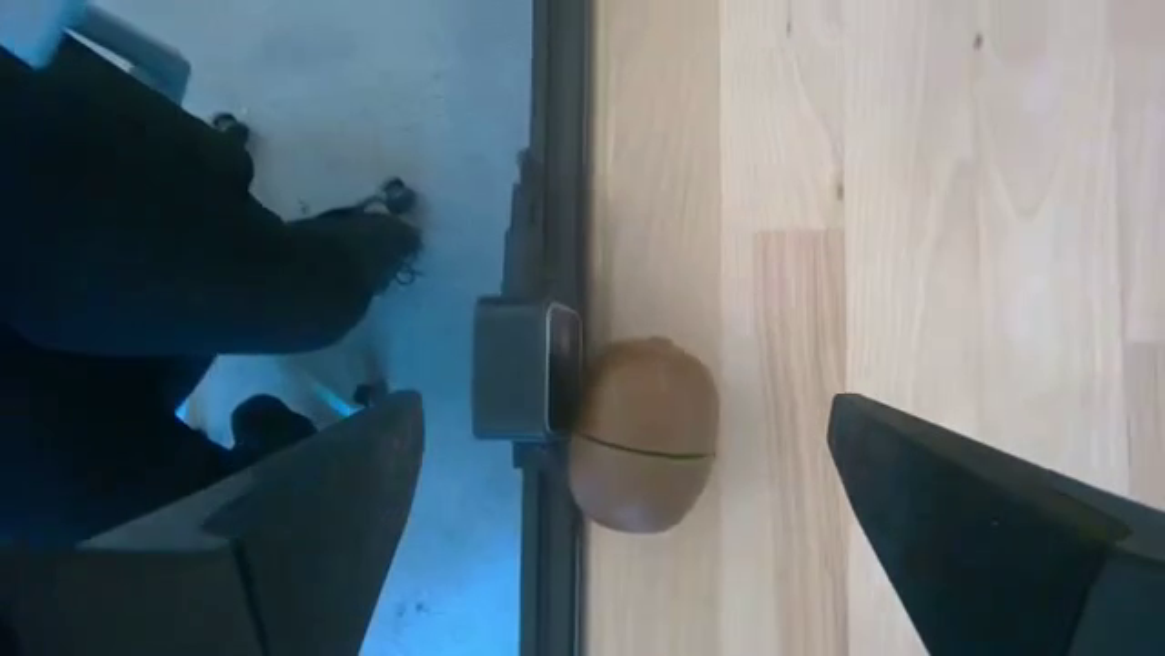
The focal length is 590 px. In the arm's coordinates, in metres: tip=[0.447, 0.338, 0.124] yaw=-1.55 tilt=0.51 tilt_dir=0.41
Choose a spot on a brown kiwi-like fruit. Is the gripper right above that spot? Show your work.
Brown kiwi-like fruit: at (648, 412)
Where the gripper would land: (669, 415)
Offset right in the image ≈ -0.007 m
Offset up in the image ≈ 0.001 m
Image right, in the arm's axes = (cos(yaw), sin(yaw)) = (cos(-1.55), sin(-1.55)) = (0.021, -1.000)
Image up, in the arm's axes = (-sin(yaw), cos(yaw)) = (1.000, 0.021)
Move = offset right · image right + offset up · image up = -0.007 · (0.021, -1.000) + 0.001 · (1.000, 0.021) = (0.001, 0.007) m
Goal = tip + move = (0.447, 0.338) + (0.001, 0.007) = (0.448, 0.345) m
Distance to move = √(0.001² + 0.007²) = 0.007 m
Lined up (within 0.02 m)? 0.007 < 0.02, so yes
